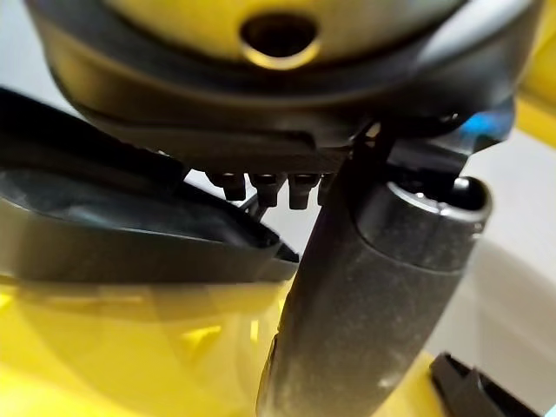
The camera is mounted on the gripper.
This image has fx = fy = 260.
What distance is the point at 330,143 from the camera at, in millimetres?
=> 59 millimetres.
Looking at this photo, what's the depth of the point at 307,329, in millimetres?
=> 68 millimetres.
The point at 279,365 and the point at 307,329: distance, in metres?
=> 0.018 metres.
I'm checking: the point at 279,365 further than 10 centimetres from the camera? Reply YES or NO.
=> NO.
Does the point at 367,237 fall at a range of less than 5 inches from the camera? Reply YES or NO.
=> YES.
